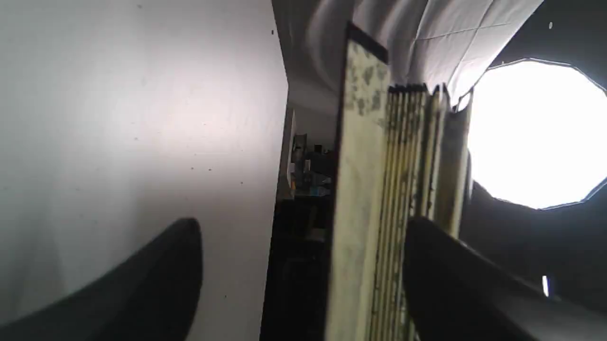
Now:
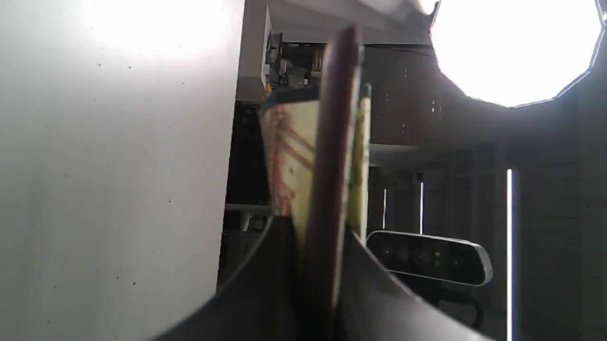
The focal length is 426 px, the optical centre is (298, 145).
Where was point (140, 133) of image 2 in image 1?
[210, 228]
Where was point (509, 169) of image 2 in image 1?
[544, 275]
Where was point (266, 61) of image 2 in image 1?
[292, 160]
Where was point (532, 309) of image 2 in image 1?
out of view
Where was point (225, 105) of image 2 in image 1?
[268, 203]
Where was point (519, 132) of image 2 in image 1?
[550, 235]
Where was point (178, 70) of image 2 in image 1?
[239, 172]
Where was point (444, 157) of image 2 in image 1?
hidden
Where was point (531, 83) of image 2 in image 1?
[558, 185]
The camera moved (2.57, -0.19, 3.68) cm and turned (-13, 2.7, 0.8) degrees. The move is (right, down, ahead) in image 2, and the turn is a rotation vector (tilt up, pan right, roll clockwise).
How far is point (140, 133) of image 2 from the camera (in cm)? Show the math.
Same point in image 1: (210, 228)
Lens distortion: small
With the camera's turn undone = (210, 228) rotated by (13, -2.7, -0.8) degrees = (191, 132)
Shift in x = 191 - 140 = 51 px
Pixels from centre = 191 - 298 = -107 px
Depth = (focal length · move right - pixels from centre · move ahead) / shift = (426 · 2.57 - (-107) · 3.68) / 51 = (1094.82 - (-393.76)) / 51 = 1488.58 / 51 = 29.2 cm
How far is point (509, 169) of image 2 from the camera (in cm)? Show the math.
Same point in image 1: (544, 275)
Lens distortion: small
With the camera's turn undone = (544, 275) rotated by (13, -2.7, -0.8) degrees = (510, 170)
Shift in x = 510 - 509 = 1 px, too small to triangulate
Estimated depth ≈ 435.6 cm
